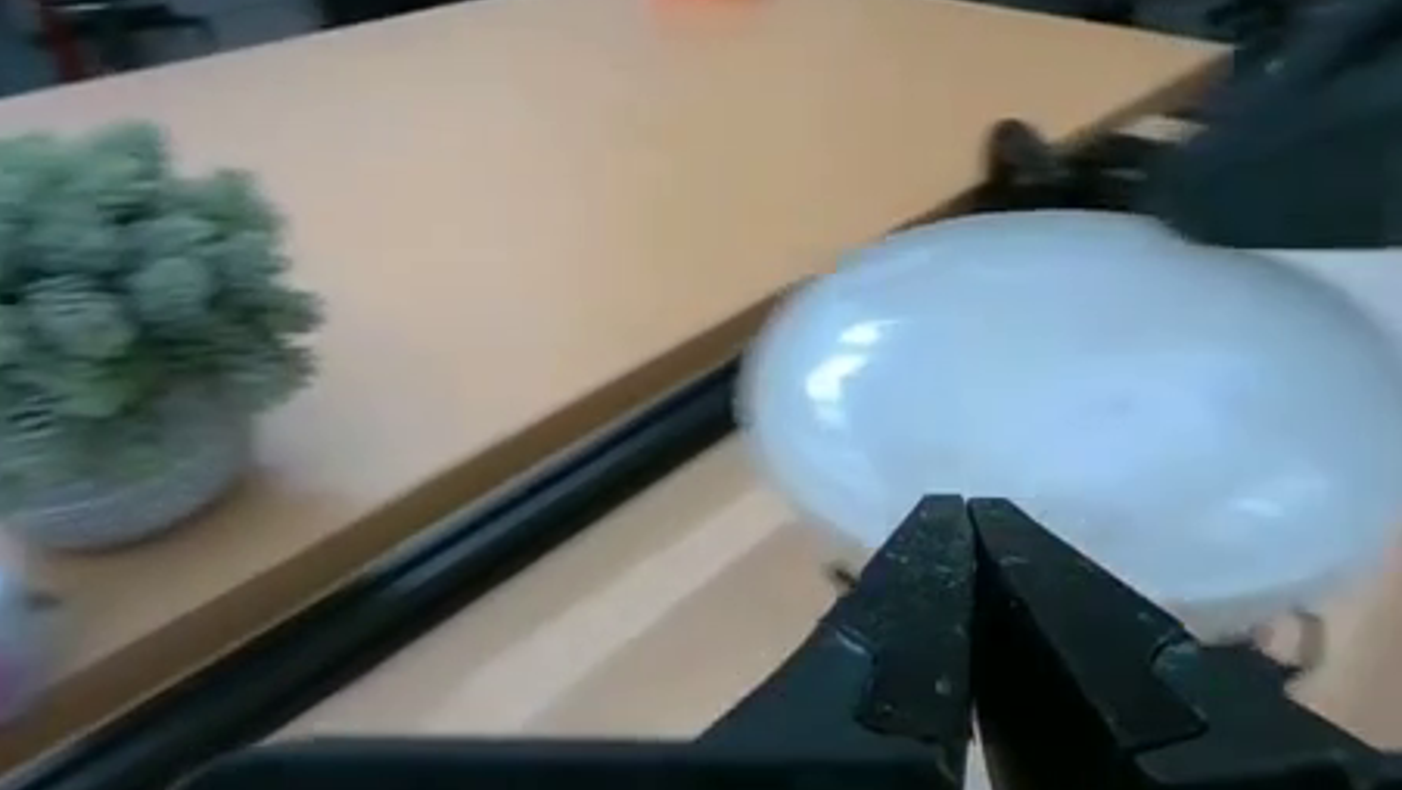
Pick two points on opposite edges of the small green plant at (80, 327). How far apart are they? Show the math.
True span ≈ 11.1 cm
Opposite edges: (80, 141), (80, 480)
Span in pixels = 480 − 141 = 339 px
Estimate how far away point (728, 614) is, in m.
0.324
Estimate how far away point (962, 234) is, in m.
0.171
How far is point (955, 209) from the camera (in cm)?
62.0
